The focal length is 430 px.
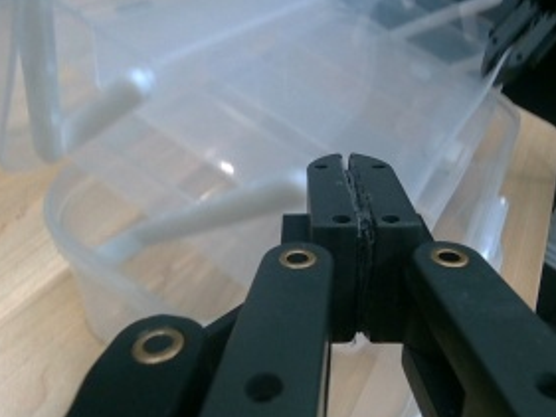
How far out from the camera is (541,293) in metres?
0.43

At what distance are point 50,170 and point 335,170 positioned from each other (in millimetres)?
286

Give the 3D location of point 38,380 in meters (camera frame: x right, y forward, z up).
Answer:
(-0.127, 0.242, -0.092)

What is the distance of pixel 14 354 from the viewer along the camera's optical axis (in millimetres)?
248

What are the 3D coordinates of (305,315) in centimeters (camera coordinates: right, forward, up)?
(0.4, 6.4, -1.6)

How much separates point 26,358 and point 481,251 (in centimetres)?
25.8

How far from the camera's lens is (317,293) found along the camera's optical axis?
68 millimetres

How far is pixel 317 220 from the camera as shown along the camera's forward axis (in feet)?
0.29

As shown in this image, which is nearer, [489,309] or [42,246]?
[489,309]

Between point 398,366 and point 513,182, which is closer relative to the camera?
point 398,366

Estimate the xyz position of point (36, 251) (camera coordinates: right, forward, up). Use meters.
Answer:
(-0.154, 0.289, -0.028)

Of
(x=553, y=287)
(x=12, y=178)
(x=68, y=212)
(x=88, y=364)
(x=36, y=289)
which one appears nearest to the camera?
(x=68, y=212)

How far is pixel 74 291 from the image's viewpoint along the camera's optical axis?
0.907ft

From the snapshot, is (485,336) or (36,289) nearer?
(485,336)

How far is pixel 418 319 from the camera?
78 millimetres

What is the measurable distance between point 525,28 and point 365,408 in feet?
0.81

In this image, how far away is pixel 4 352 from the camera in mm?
247

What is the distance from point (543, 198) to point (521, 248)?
0.317 ft

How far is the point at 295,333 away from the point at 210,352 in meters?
0.01

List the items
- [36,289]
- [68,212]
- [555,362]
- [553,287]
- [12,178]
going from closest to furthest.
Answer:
[555,362] < [68,212] < [36,289] < [12,178] < [553,287]

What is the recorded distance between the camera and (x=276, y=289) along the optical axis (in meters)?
0.07

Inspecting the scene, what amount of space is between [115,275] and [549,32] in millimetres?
248

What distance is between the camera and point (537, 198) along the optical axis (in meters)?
0.44
